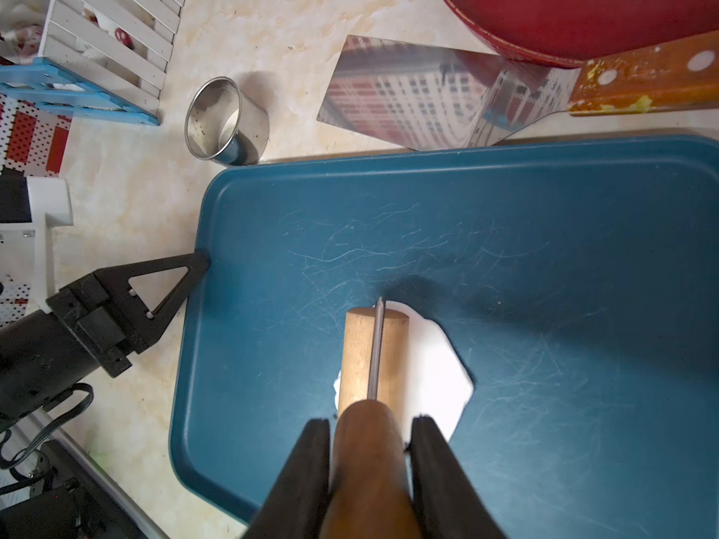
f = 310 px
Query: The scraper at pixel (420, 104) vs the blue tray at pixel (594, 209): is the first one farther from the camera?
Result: Yes.
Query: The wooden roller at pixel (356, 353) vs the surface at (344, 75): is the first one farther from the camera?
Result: No.
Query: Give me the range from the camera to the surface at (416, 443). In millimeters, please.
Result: ~70 mm.
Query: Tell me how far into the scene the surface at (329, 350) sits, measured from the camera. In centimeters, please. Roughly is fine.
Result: ~22 cm.
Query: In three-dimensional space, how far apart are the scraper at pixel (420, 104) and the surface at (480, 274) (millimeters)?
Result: ~115 mm.
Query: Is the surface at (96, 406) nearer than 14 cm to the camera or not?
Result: No.
